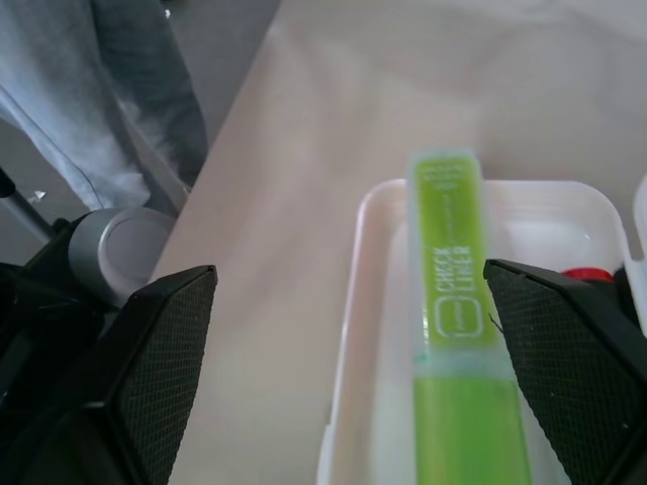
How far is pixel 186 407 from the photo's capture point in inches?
3.10

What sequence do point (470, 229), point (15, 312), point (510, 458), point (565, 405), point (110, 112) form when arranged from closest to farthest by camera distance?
point (565, 405) < point (510, 458) < point (470, 229) < point (15, 312) < point (110, 112)

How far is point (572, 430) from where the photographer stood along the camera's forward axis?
0.067m

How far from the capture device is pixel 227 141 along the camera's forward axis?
8.51 inches

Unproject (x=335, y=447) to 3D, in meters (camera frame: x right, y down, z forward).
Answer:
(0.006, 0.069, 0.134)

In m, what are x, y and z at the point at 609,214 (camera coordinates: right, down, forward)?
(0.110, -0.010, 0.149)

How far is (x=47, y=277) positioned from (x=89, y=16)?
461 mm

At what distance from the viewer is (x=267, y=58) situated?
244 mm

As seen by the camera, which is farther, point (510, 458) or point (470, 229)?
point (470, 229)

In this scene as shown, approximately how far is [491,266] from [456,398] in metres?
0.044

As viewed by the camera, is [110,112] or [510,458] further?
[110,112]

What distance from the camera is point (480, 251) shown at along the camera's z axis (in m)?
0.140

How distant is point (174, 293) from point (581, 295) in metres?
0.076

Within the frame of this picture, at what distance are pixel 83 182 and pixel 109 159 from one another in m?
0.080

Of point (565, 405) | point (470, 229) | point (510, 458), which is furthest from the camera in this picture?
point (470, 229)

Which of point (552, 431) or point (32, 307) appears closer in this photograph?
point (552, 431)

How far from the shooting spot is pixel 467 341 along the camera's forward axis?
12.5 centimetres

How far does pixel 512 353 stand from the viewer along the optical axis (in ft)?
0.298

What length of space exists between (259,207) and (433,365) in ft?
0.350

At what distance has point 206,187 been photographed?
0.204 meters

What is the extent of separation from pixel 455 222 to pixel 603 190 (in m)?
0.064

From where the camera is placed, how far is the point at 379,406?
0.143 metres

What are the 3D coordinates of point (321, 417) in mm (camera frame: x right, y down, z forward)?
(1, 61, 138)
